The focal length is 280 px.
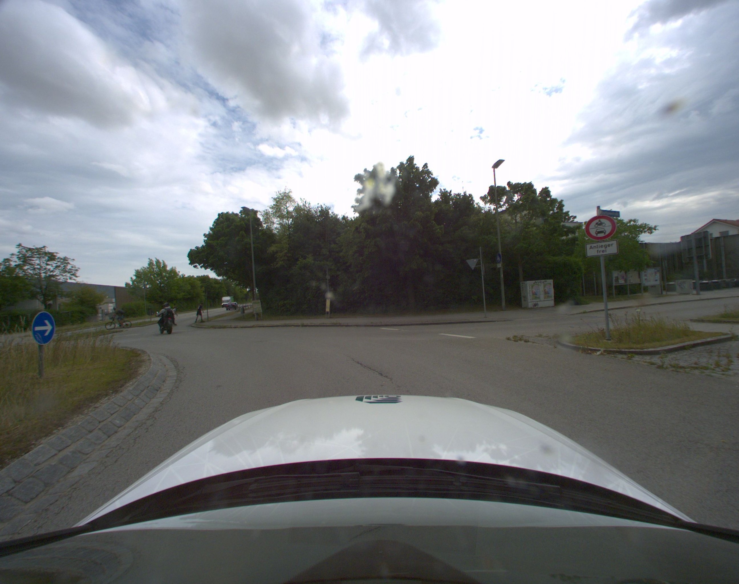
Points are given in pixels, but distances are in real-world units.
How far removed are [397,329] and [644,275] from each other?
21.1 metres

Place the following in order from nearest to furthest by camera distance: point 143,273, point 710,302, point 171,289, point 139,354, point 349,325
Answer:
point 139,354 < point 349,325 < point 710,302 < point 143,273 < point 171,289

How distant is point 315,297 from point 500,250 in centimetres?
1334

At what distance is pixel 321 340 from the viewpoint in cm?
944

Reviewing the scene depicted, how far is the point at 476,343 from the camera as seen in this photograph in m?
7.35

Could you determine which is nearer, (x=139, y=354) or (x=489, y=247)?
(x=139, y=354)

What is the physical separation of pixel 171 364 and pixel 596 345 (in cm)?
990

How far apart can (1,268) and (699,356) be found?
48.2 m

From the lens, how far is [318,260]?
2258 centimetres

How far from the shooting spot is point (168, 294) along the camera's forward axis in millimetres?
57567

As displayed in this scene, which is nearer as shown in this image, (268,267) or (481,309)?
(481,309)

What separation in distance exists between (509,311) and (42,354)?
55.6 ft

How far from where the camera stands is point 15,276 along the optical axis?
28081 mm

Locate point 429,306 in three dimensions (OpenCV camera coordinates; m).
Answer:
(3.51, 1.00, 17.78)

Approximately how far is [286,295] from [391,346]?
1803cm

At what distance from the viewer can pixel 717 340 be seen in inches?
250

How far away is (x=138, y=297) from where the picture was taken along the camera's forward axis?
2195 inches

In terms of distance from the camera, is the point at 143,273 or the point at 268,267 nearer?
the point at 268,267

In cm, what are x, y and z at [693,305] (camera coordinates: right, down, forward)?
(1590, 75, 1378)

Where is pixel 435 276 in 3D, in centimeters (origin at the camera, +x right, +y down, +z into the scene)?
(382, -89, 1746)

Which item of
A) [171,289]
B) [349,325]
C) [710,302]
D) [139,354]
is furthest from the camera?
[171,289]

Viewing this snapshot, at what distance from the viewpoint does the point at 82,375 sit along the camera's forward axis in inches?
197

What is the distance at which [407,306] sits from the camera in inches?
701
